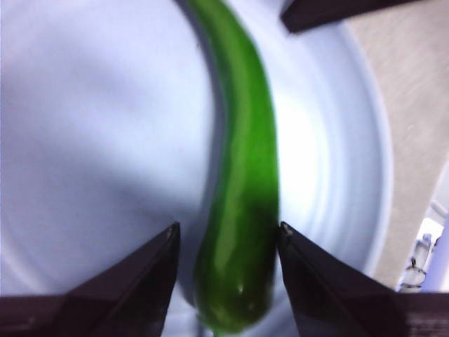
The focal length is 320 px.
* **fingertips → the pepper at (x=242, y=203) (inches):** 0.7
